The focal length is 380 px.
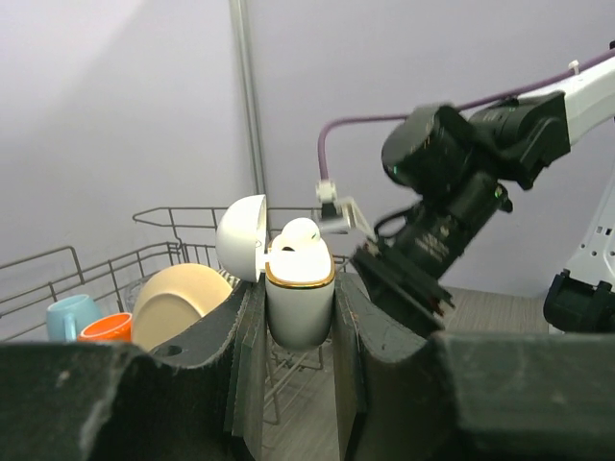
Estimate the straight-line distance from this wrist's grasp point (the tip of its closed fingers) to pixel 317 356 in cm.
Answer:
50.2

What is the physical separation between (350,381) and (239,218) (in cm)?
6.3

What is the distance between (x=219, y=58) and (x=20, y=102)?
47.3 cm

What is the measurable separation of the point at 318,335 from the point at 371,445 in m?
0.056

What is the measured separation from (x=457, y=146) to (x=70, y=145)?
64.6cm

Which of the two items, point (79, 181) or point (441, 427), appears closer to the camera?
point (441, 427)

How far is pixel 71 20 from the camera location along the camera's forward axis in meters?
0.645

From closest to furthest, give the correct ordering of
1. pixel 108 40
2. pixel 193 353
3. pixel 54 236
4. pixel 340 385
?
pixel 193 353 < pixel 340 385 < pixel 54 236 < pixel 108 40

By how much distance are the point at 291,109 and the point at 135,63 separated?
381 millimetres

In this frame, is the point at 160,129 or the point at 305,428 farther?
the point at 160,129

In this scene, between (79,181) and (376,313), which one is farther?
(79,181)

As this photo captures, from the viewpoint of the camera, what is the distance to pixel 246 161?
104.1cm

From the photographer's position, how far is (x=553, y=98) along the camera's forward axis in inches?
12.75

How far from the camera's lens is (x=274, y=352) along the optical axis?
0.625 m

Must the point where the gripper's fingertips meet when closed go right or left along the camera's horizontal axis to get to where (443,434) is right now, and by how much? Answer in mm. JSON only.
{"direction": "right", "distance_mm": 16}

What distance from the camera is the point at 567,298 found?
462mm

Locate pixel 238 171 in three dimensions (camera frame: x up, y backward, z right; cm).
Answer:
(16.5, -101.7, -18.8)

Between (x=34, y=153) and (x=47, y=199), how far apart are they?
7.7 cm

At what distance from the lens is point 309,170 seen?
993mm

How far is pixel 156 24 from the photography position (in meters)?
0.780

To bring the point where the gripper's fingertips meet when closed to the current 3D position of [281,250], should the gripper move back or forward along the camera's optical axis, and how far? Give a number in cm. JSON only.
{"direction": "back", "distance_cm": 1.8}

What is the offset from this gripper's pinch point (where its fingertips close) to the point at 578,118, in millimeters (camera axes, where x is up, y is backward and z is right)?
(123, -192, 251)

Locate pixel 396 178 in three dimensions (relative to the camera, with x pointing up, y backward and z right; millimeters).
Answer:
(46, -321, 75)

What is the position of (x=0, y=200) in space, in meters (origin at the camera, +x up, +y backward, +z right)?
(0.050, -0.576, -0.476)

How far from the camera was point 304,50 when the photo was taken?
915 mm

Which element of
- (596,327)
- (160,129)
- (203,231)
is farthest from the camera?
(203,231)

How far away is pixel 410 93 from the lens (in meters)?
0.808
